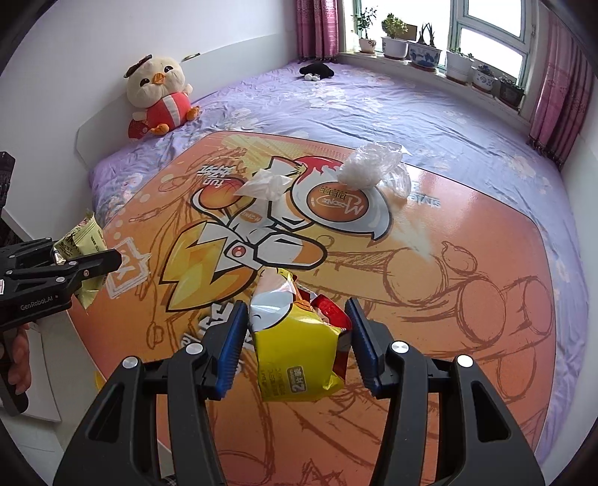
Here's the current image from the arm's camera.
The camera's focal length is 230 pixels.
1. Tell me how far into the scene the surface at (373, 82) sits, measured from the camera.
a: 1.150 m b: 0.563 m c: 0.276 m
a
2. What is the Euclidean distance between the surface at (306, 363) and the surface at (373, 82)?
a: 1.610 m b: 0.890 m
a
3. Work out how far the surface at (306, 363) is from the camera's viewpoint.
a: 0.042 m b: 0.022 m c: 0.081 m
c
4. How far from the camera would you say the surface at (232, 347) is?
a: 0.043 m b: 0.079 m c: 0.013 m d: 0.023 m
b
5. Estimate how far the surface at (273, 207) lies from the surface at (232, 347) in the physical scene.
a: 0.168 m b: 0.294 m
a
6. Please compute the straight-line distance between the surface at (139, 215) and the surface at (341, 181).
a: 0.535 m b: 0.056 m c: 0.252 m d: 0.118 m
c
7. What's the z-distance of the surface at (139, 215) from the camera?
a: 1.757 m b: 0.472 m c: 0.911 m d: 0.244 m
d
